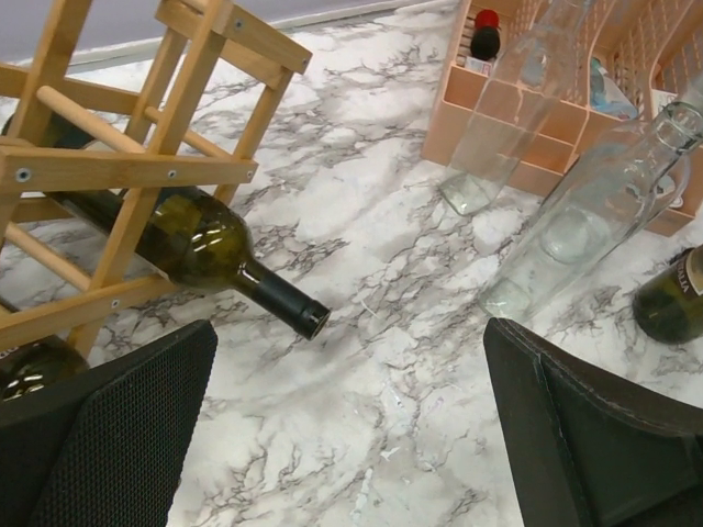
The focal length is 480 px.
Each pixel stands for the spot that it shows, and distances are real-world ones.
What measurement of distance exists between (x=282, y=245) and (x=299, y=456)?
0.203 meters

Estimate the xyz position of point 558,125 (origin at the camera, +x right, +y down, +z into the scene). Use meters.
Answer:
(0.240, -0.159, 0.539)

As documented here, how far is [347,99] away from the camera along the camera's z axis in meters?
0.602

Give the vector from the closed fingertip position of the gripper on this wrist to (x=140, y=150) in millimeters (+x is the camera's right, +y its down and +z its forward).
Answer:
(-137, -94, 167)

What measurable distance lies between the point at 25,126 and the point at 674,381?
61.7 cm

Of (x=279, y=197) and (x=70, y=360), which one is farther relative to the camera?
(x=279, y=197)

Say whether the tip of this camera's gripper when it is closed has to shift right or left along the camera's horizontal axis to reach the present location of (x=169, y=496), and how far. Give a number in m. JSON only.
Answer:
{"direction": "left", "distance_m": 0.044}

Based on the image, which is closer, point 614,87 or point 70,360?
point 70,360

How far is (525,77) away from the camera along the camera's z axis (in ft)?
1.266

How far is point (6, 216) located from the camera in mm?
238

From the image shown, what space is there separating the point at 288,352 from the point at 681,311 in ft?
1.246

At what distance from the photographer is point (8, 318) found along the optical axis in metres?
0.271

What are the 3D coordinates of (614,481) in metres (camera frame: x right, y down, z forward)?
(0.042, 0.034, 0.072)

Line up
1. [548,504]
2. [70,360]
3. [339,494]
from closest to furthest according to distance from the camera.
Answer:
[548,504] → [70,360] → [339,494]

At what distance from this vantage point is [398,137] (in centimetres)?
58.2

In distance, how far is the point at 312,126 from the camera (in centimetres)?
57.2

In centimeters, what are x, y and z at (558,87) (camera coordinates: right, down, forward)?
(17.5, -14.8, 39.2)

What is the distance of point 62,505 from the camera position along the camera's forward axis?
0.077 meters

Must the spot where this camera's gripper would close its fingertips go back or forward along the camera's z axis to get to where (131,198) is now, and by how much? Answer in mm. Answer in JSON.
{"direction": "forward", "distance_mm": 170}

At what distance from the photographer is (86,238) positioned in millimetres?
463

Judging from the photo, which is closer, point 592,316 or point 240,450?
point 240,450

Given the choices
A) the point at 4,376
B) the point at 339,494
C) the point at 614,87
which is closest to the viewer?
the point at 4,376

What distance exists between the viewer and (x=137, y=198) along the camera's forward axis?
31.9 centimetres

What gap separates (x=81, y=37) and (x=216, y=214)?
14.67 inches

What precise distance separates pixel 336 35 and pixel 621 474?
689 millimetres

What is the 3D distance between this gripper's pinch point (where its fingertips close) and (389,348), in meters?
0.307

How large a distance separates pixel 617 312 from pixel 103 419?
1.750 feet
